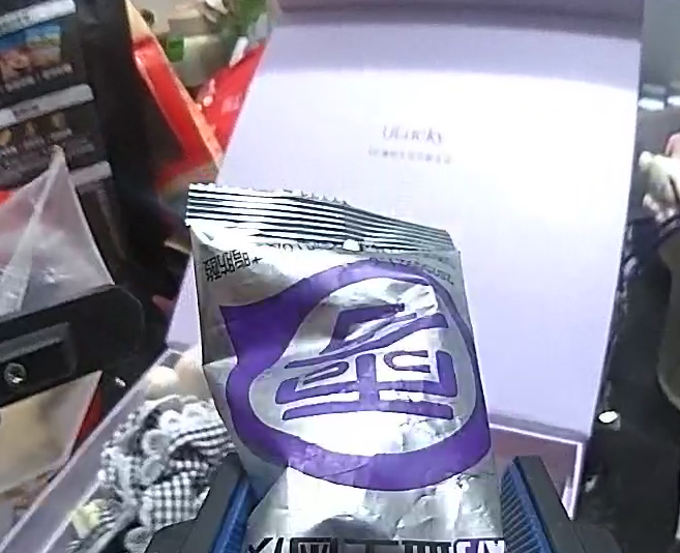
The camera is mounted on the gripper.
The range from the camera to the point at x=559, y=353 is 10.6 in.
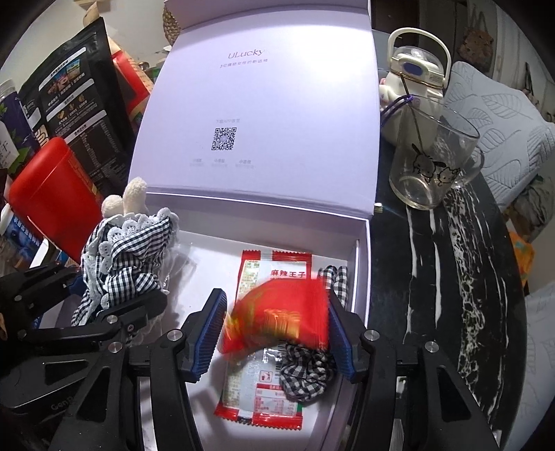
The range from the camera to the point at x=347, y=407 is 2.9 in.
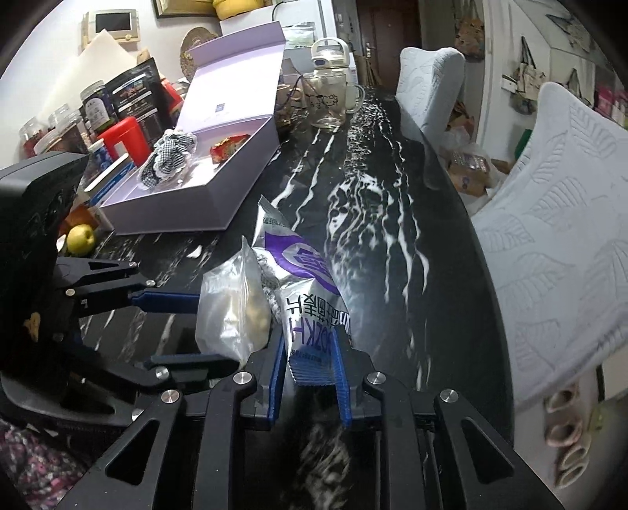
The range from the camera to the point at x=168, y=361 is 4.0 in.
